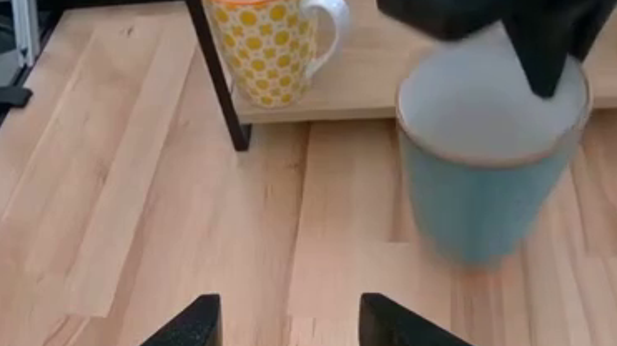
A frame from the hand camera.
If the teal mug at pixel (491,135) and the white handle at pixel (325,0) swapped places, on which side of the white handle would the teal mug at pixel (491,135) then be in the image, left or right?
=> left
If the white handle slid into the teal mug at pixel (491,135), which way would the teal mug at pixel (491,135) get knocked from the camera's view, left or right?
=> right
